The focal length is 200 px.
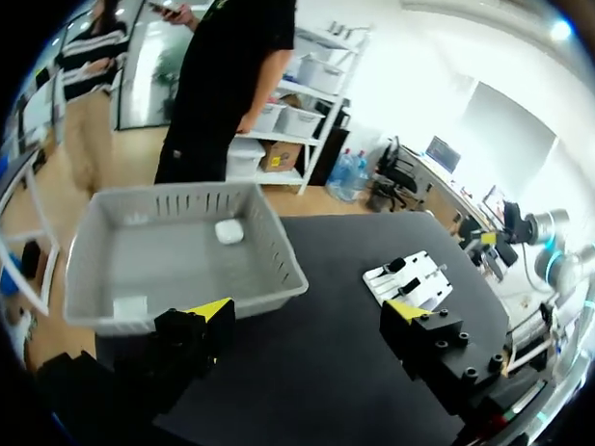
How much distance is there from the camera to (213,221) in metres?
0.39

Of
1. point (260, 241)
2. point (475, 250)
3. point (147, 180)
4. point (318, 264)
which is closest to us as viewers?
point (260, 241)

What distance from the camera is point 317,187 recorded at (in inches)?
87.92

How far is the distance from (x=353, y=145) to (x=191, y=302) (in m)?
2.46

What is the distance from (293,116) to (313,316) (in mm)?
1413

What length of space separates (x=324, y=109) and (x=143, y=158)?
6.605 ft

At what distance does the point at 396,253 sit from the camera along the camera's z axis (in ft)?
1.64

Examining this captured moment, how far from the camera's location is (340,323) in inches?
12.13

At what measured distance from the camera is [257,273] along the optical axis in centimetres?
33.9

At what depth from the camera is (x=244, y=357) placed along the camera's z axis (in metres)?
0.23

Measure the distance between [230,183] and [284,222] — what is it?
15.4 centimetres

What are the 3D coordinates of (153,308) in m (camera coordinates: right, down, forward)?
(-0.216, 0.125, 0.227)

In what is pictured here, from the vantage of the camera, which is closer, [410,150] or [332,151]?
[332,151]

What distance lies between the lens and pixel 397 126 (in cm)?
225.9

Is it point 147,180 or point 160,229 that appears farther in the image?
point 147,180

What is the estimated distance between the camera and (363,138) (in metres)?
2.26

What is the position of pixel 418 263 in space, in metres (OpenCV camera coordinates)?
(0.334, 0.112, 0.486)

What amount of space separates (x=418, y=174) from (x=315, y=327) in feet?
9.25

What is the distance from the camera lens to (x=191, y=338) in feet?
0.20

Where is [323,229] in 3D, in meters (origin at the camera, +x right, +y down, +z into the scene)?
(0.062, 0.016, 0.484)

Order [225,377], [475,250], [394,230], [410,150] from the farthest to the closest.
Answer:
[410,150], [475,250], [394,230], [225,377]

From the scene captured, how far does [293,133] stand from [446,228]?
1.51m

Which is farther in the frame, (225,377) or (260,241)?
(260,241)
